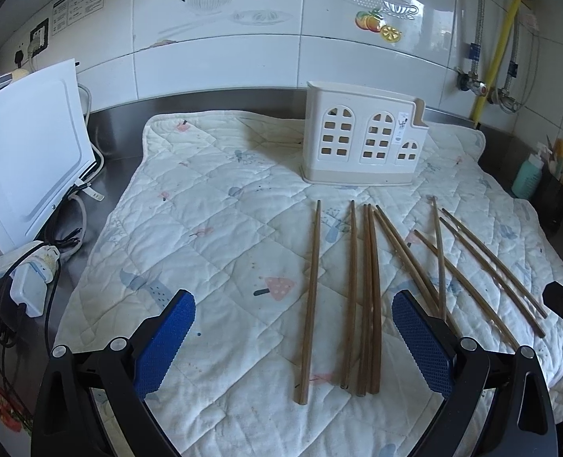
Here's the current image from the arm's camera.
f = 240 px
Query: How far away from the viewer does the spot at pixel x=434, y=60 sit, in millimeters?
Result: The camera is 352 millimeters from the spot at pixel x=434, y=60.
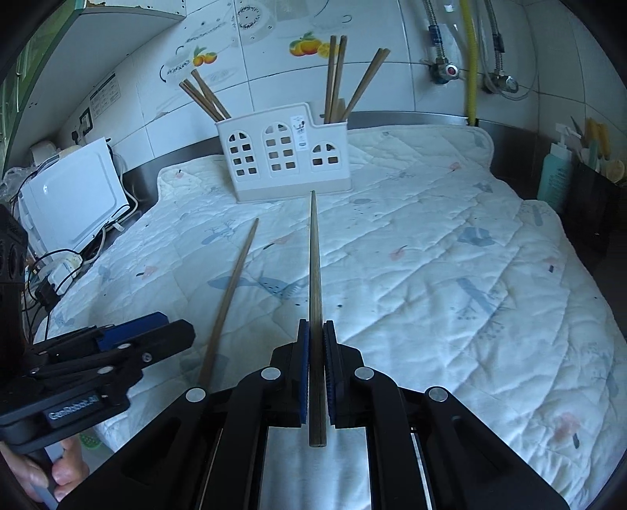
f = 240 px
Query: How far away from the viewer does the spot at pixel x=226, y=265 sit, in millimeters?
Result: The camera is 243 millimeters from the spot at pixel x=226, y=265.
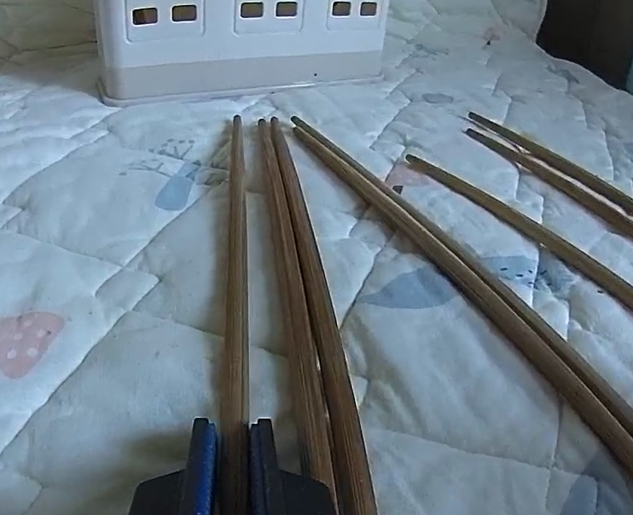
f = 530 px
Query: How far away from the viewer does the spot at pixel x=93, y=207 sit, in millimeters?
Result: The camera is 196 millimeters from the spot at pixel x=93, y=207.
